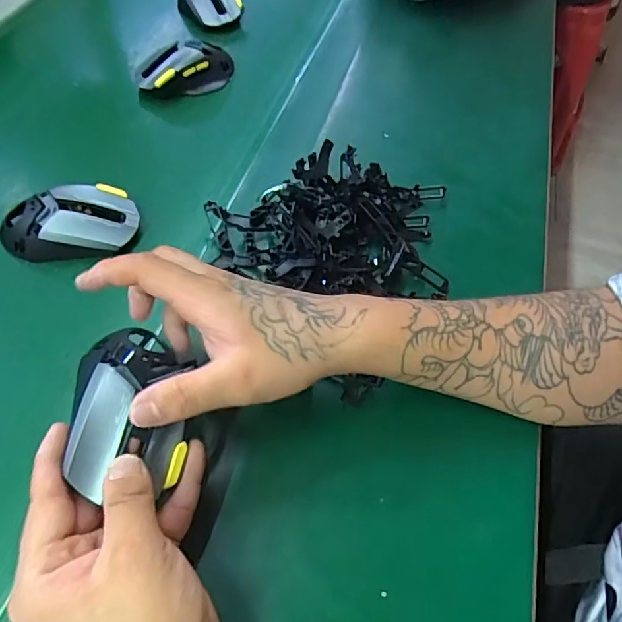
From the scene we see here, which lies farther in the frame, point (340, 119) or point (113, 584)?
point (340, 119)

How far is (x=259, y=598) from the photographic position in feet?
1.04

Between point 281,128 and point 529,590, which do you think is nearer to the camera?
point 529,590

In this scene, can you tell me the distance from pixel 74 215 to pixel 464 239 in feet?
1.14

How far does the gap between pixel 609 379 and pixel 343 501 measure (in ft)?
0.65

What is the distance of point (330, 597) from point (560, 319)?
0.768 feet

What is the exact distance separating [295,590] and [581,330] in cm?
25.0

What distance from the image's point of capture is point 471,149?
58.0 centimetres

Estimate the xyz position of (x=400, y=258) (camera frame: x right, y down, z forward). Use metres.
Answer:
(0.076, -0.045, 0.445)

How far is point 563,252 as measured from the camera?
4.652 feet

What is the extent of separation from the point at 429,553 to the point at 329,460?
0.09m

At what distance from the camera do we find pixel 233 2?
659 mm

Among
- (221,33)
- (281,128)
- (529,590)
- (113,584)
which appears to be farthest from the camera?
(221,33)

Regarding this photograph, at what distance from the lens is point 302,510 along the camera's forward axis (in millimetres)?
348

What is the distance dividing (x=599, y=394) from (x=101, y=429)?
320 mm

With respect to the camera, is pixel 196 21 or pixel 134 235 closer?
pixel 134 235

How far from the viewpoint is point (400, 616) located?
1.044 ft

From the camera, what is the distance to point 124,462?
0.29 m

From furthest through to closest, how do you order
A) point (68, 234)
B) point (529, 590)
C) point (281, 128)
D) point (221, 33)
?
point (221, 33) > point (281, 128) > point (68, 234) > point (529, 590)

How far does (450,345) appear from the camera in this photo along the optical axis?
33.7 centimetres

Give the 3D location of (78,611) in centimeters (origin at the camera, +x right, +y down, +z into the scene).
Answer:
(-10.5, 13.5, 24.1)

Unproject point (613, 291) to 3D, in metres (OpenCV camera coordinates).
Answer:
(0.218, -0.014, 0.373)

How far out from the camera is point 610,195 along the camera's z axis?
4.922 ft
